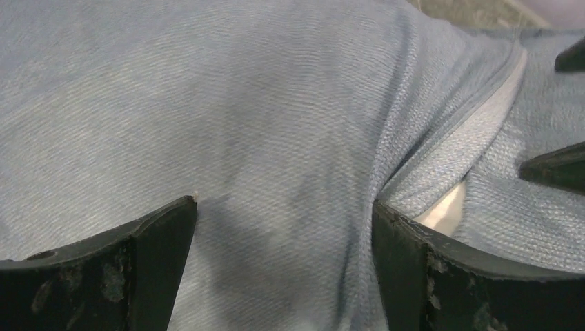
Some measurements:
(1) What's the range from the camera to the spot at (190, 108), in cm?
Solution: 17.0 cm.
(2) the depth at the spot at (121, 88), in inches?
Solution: 7.0 in.
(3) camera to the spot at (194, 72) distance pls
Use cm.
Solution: 18.0 cm.
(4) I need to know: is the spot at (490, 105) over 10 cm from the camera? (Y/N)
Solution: Y.
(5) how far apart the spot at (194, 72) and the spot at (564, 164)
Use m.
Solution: 0.204 m.
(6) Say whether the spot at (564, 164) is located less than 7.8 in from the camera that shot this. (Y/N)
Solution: Y.
